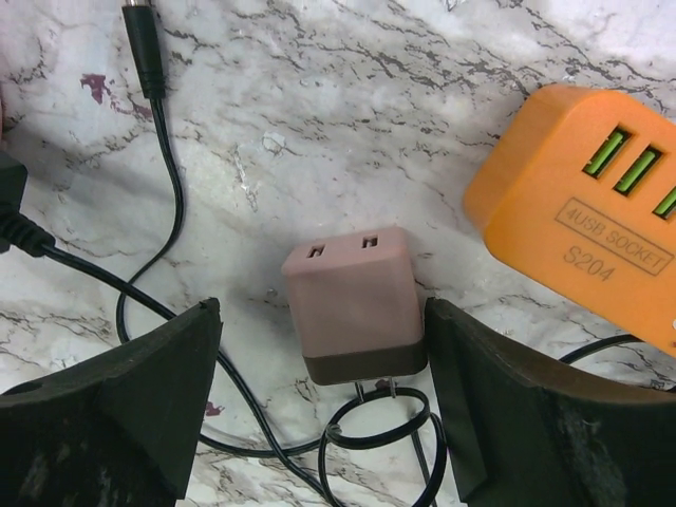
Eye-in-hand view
Input: How far would I have to move to get from the point at (172, 238) to the point at (306, 363) in a straight line? I need it in centimetres. Digits only.
Output: 6.9
Input: How far would I have to move to get from the point at (532, 199) to the point at (513, 53) in a straight line? I need it in centimetres. Digits only.
Output: 4.8
Input: How far would I have to move to get from the point at (165, 33) to the point at (439, 198) in a straight line? I need it in centimetres. Digits only.
Output: 10.2
